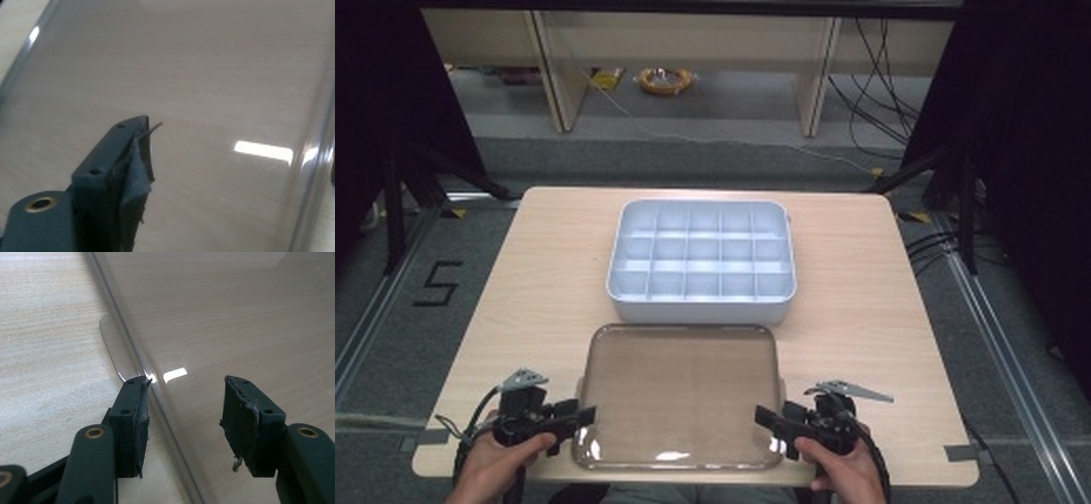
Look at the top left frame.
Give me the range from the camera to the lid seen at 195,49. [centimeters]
18.5 centimeters.
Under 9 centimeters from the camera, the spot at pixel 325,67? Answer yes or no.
No.
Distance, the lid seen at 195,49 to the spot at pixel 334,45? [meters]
0.078 meters.
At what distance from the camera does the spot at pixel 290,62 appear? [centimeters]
14.1 centimeters.
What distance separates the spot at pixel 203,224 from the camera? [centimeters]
13.6 centimeters.
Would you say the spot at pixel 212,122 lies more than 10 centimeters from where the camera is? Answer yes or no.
Yes.
